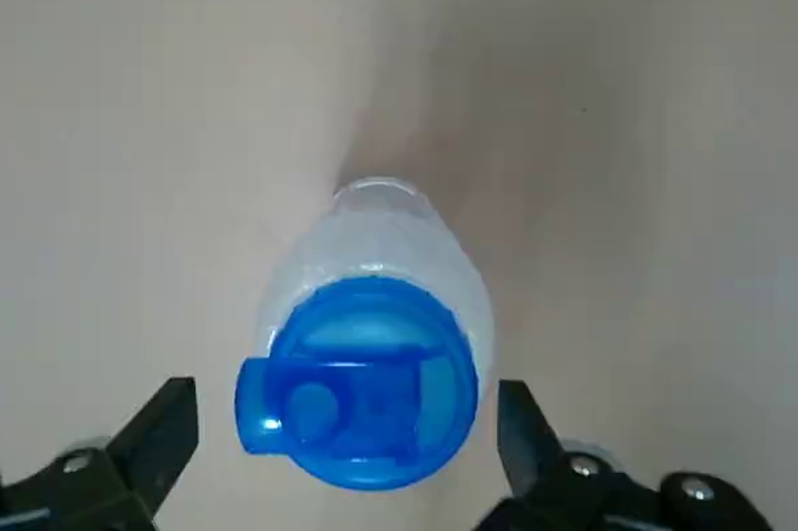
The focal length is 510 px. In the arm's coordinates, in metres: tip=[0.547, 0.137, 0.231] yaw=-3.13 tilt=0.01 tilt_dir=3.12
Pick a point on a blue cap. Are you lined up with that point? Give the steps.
Blue cap: pixel (357, 395)
Where the gripper would land: (350, 387)
Gap right in the image ≈ 0.003 m
Gap up in the image ≈ 0.007 m
Image right, in the arm's axes = (cos(yaw), sin(yaw)) = (cos(-3.13), sin(-3.13)) = (-1.000, -0.012)
Image up, in the arm's axes = (-sin(yaw), cos(yaw)) = (0.012, -1.000)
Move = gap right × image right + gap up × image up = 0.003 × (-1.000, -0.012) + 0.007 × (0.012, -1.000) = (-0.003, -0.007) m
Target = tip + move = (0.547, 0.137) + (-0.003, -0.007) = (0.544, 0.130) m
Distance to move = √((-0.003)² + (-0.007)²) = 0.008 m
Lined up (within 0.02 m)? 0.008 < 0.02, so yes
